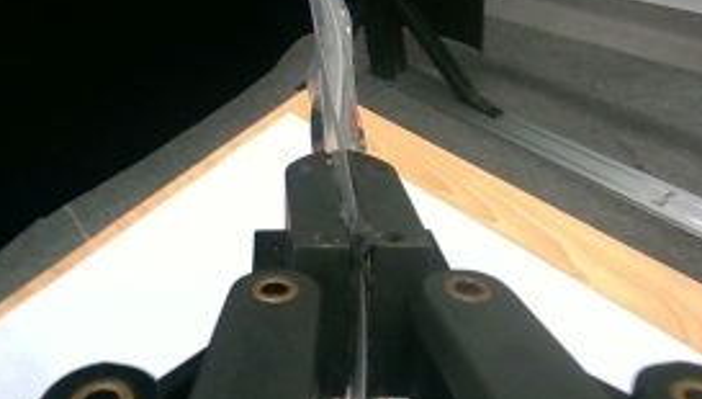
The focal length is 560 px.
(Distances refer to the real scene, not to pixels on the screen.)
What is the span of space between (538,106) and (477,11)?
30.3 centimetres

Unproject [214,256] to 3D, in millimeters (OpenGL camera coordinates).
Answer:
(-122, -50, -492)

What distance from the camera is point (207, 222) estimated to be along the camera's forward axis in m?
0.521

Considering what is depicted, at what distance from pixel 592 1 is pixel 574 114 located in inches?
18.17

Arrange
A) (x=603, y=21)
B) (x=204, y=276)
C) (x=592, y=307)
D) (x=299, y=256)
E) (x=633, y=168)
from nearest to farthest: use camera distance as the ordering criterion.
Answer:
1. (x=299, y=256)
2. (x=592, y=307)
3. (x=204, y=276)
4. (x=633, y=168)
5. (x=603, y=21)

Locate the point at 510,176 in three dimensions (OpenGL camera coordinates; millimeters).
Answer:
(372, 57, -1373)

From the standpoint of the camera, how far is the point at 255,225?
509 millimetres

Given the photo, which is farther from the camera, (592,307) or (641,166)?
(641,166)

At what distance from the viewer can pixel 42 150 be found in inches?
49.92

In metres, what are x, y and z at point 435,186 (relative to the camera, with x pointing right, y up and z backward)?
(0.076, 0.012, -0.524)

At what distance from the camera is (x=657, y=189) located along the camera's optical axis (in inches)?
50.26

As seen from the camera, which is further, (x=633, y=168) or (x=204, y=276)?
(x=633, y=168)

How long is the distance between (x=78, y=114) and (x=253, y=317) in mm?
1401

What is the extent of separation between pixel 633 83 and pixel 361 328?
1.627 metres

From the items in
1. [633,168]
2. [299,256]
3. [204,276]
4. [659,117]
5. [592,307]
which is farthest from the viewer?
[659,117]

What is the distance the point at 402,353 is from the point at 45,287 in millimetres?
529

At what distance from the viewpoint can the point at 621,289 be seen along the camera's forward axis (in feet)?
1.425

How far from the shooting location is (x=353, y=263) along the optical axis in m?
0.080

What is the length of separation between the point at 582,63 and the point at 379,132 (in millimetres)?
1212

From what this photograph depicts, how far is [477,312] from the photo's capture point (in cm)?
6.7

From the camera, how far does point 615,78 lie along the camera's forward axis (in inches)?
60.33

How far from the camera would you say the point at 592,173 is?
1336 mm
